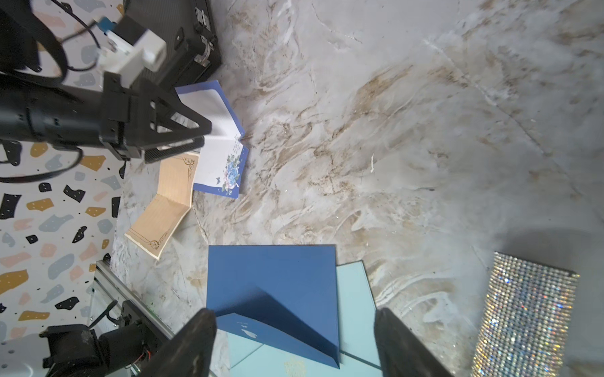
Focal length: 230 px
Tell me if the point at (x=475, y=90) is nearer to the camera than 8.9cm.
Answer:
No.
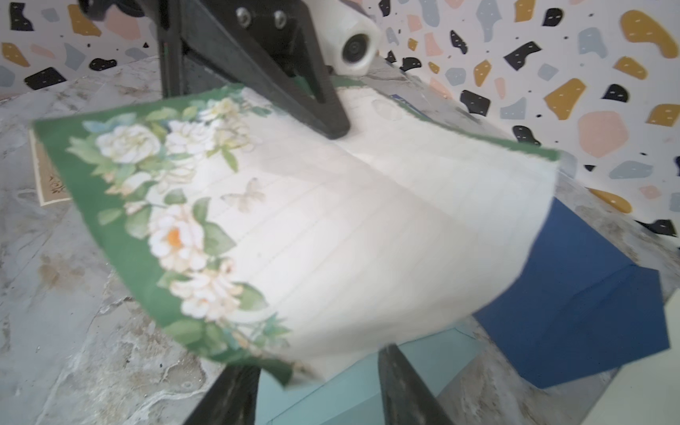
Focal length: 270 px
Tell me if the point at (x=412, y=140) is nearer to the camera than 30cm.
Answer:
Yes.
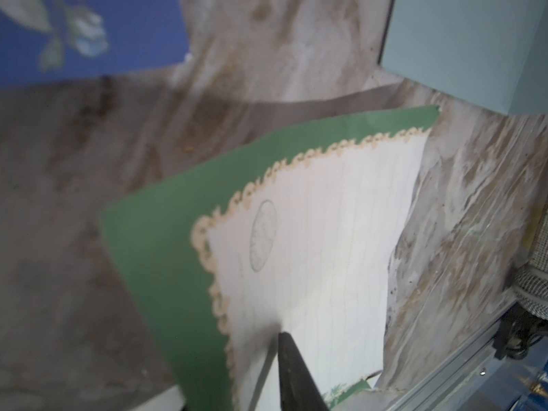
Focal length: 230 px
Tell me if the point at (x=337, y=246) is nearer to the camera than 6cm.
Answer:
No.
